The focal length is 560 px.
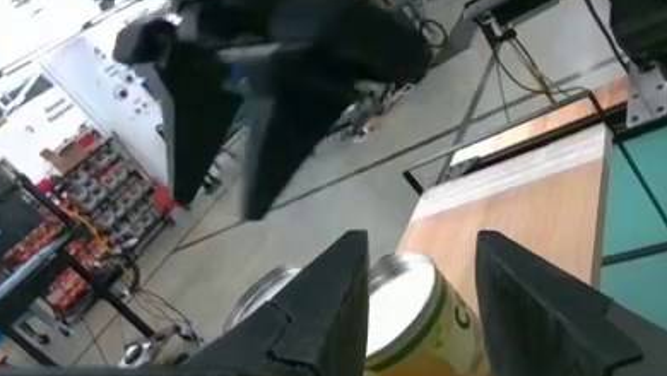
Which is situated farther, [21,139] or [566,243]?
[21,139]

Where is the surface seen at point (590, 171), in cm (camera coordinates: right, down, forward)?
(19.6, -1.2, 40.9)

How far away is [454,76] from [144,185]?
11.870 feet

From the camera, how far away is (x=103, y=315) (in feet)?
14.540

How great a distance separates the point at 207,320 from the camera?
3.516 metres

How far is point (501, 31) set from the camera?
1.153 m

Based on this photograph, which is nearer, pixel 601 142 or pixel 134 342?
pixel 601 142

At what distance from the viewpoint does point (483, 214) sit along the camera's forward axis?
467 mm

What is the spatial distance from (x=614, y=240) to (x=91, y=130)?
18.510 ft

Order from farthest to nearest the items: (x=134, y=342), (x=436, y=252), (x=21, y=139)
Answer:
(x=21, y=139)
(x=134, y=342)
(x=436, y=252)

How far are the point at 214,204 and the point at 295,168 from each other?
562.4 cm

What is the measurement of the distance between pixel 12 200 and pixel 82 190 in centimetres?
242.6

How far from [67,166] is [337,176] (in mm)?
2774

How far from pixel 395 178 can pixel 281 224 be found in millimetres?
1083

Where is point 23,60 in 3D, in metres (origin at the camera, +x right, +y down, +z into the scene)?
(-2.664, -1.102, 4.881)

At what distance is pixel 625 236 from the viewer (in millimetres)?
541

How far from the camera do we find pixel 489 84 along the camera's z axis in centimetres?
351.6

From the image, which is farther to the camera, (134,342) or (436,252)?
(134,342)

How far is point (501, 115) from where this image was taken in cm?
309.0

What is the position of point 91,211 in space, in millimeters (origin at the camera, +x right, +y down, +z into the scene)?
(-2320, 214, 5515)

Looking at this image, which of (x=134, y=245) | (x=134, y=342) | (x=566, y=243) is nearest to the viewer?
(x=566, y=243)

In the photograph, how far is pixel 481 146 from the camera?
902mm

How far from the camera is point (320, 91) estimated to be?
0.254 metres
